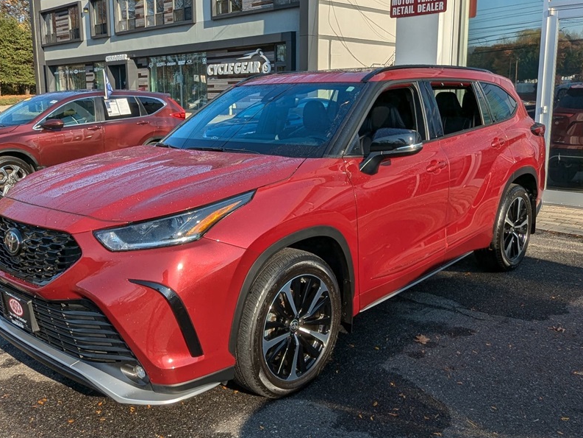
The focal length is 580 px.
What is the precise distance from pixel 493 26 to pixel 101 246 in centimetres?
887

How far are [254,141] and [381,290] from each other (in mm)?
1295

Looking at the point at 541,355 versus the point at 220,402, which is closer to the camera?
the point at 220,402

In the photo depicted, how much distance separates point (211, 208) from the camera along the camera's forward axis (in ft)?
9.40

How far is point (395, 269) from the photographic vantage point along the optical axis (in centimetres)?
391

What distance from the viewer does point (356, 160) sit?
3604 mm

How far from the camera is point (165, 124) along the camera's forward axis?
407 inches

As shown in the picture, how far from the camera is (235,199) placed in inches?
116

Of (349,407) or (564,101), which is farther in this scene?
(564,101)

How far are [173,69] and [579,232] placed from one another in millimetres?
18667

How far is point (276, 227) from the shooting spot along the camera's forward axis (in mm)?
2994

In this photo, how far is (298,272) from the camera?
3.15 metres

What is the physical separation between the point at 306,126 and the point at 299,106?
0.27 m

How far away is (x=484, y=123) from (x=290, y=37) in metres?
13.7

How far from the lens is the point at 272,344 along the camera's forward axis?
10.2 ft

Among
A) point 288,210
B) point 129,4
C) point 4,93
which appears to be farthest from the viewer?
point 4,93

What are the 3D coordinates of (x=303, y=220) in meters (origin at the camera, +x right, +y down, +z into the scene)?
(0.06, 0.01, 3.14)

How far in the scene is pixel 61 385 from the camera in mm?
3382

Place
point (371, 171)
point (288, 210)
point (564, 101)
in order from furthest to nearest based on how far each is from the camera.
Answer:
1. point (564, 101)
2. point (371, 171)
3. point (288, 210)

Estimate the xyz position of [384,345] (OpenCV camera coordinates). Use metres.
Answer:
(0.63, 0.86, 4.01)

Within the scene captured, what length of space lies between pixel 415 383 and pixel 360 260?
2.61 feet

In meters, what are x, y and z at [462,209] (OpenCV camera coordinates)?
(1.33, -0.07, 4.60)
